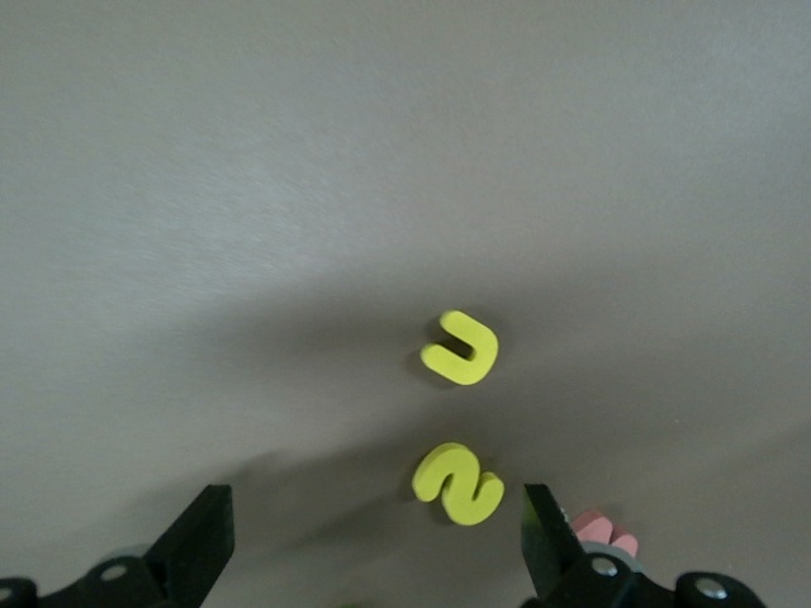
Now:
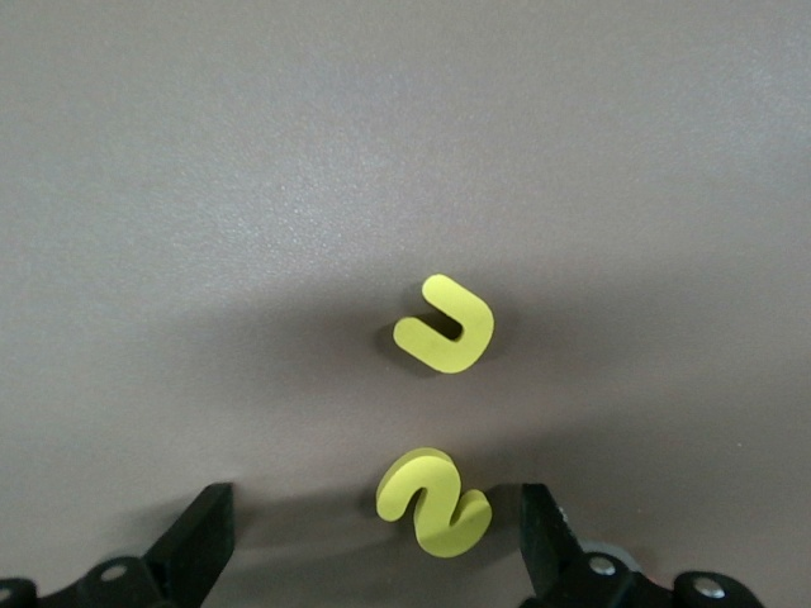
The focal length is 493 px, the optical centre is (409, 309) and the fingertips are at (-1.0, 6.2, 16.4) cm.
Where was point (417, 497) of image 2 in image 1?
[445, 481]
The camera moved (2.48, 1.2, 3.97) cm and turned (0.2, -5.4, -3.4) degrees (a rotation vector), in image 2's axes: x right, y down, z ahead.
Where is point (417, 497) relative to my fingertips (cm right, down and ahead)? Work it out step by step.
Match in image 1: (445, 481)
Lens distortion: small
Without the rotation = (445, 481) rotated by (-0.2, 5.4, 3.4) degrees = (482, 488)
Disparity in x = 482 − 417 = 65 px
Pixels from centre = 482 − 409 = 73 px
Depth = (focal length × move right − pixels from centre × move ahead) / disparity = (493 × 2.48 − 73 × 3.97) / 65 = (1222.64 − 289.81) / 65 = 932.83 / 65 = 14.4 cm
Right of the camera = (x − centre x) × depth / focal length = (417 − 409) × 14.4 / 493 = 0.2 cm
Down from the camera = (y − centre y) × depth / focal length = (497 − 309) × 14.4 / 493 = 5.5 cm
Offset = (right, down, depth) − fingertips = (0.2, 5.5, 14.4) − (-1.0, 6.2, 16.4) = (1.2, -0.7, -2.0) cm
Between the fingers? yes
